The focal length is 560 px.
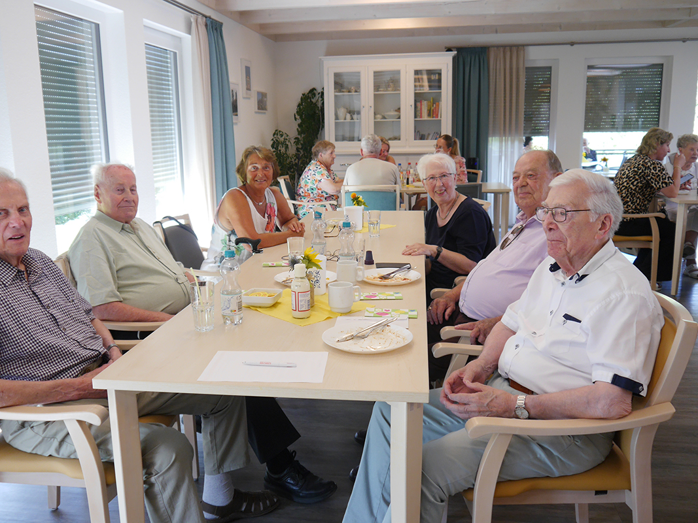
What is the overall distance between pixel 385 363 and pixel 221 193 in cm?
455

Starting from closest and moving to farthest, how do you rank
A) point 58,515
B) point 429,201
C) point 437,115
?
point 58,515 < point 429,201 < point 437,115

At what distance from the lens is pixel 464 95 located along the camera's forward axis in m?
7.65

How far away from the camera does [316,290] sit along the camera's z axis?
197cm

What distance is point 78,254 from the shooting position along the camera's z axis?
6.76ft

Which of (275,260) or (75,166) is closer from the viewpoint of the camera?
(275,260)

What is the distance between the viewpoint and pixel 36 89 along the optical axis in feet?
10.1

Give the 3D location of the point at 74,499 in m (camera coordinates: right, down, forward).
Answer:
(-0.99, 0.86, 2.00)

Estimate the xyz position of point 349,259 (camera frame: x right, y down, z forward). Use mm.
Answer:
(-1, -6, 2032)

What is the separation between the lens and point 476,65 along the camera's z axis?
7.59 meters

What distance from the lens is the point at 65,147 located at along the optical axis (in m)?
3.64

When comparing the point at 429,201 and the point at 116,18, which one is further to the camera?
the point at 429,201

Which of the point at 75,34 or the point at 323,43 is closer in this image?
the point at 75,34

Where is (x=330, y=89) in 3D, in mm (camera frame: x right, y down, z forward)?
(-252, -2260, 7414)

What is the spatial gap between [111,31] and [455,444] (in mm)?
3895

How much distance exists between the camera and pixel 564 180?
5.09 feet

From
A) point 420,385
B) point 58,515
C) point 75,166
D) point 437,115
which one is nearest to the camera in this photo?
point 420,385

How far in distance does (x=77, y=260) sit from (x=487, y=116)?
260 inches

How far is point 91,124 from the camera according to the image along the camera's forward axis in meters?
3.95

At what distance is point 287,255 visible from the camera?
103 inches

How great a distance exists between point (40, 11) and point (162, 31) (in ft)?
5.12

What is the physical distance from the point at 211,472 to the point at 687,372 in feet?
8.59

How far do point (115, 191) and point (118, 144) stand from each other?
7.09 feet
